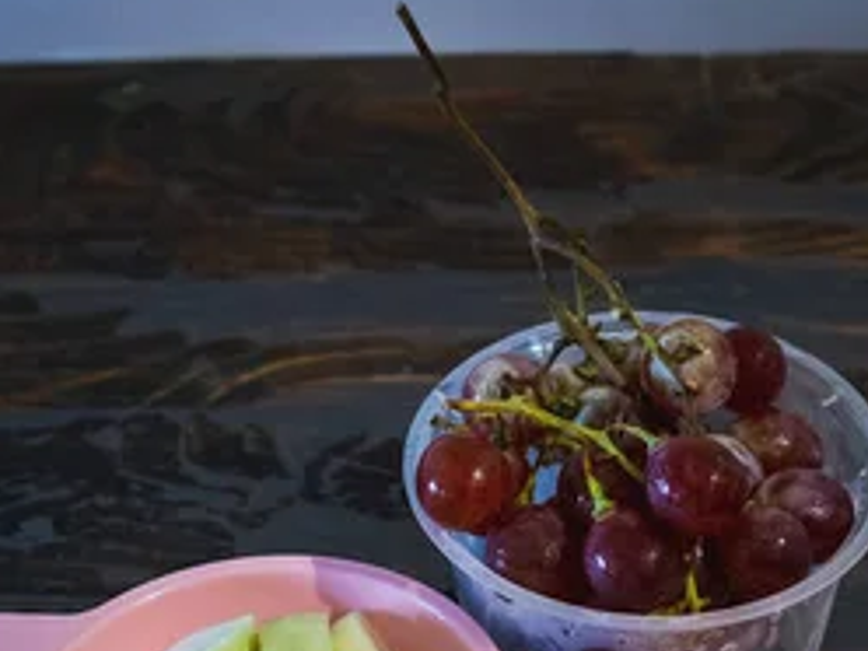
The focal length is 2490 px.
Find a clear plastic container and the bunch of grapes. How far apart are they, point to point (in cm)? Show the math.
Clear plastic container: pixel (663, 642), depth: about 49.0 cm
Bunch of grapes: pixel (638, 470), depth: about 49.3 cm
Gap across the image: about 3.4 cm
Depth gap = 49.3 - 49.0 = 0.3 cm
Total distance = sqrt(gap across the image^2 + depth gap^2) = sqrt(3.4^2 + 0.3^2) = 3.4 cm
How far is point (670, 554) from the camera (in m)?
0.484
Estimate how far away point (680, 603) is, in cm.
48.9
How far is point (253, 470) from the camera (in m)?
0.597
